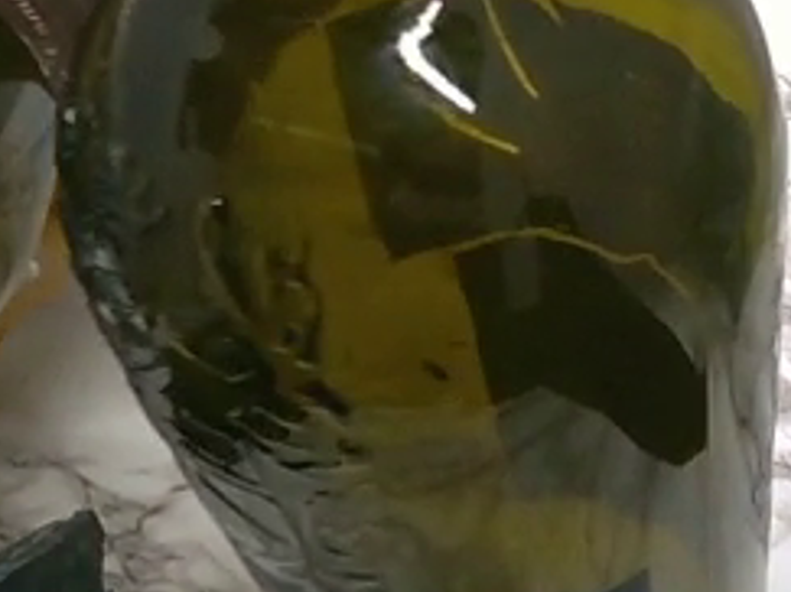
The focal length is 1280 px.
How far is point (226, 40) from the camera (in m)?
0.101
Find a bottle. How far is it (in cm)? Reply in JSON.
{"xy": [421, 138], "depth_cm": 10.0}
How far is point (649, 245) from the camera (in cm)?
11.1
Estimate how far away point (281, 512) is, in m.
0.127
